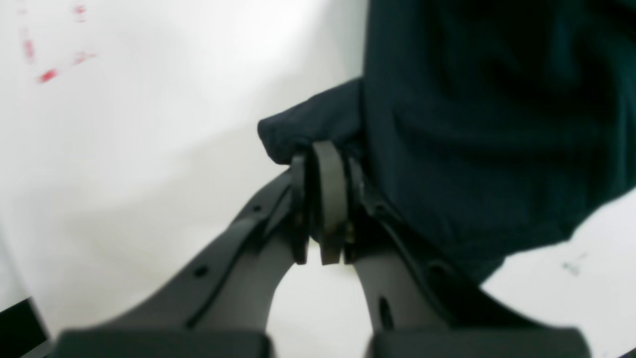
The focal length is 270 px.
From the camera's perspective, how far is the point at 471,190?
0.520ft

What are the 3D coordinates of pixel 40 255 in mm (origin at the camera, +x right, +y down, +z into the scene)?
(-321, 83, 300)

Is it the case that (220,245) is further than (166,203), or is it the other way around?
(166,203)

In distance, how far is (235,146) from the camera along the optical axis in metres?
0.219

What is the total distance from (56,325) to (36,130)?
0.762ft

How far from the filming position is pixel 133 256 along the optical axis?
0.877 ft

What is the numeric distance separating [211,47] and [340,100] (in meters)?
0.123

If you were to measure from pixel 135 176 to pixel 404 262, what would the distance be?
0.266m

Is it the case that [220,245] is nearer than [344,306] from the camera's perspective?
Yes

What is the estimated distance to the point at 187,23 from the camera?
0.684 feet

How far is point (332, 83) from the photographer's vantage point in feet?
0.631

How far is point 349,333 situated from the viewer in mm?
228

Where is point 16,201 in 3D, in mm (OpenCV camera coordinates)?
(-342, 22, 293)

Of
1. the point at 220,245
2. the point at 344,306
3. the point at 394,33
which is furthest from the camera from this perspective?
the point at 344,306

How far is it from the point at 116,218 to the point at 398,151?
27.3 centimetres

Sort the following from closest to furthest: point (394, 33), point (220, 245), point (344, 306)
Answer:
point (220, 245) → point (394, 33) → point (344, 306)

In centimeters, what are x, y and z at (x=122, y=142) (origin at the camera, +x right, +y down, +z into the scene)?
(-18.2, -3.6, 24.3)

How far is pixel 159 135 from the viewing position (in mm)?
233

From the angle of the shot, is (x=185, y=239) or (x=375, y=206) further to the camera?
(x=185, y=239)

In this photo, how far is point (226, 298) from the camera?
5.8cm

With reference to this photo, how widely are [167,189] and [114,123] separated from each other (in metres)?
0.076

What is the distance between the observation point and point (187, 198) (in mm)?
239
